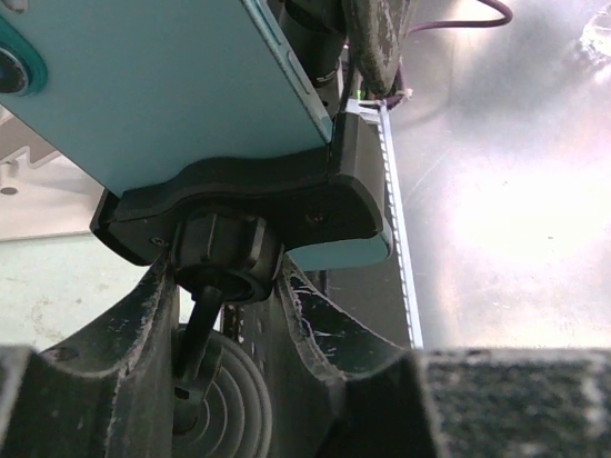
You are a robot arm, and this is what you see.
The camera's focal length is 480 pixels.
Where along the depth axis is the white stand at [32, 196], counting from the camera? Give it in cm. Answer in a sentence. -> The distance from the camera to the white stand is 34.1 centimetres.
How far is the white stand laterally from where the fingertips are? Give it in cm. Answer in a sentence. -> With respect to the gripper tips, the lateral displacement of the white stand is 14.4 centimetres to the left.
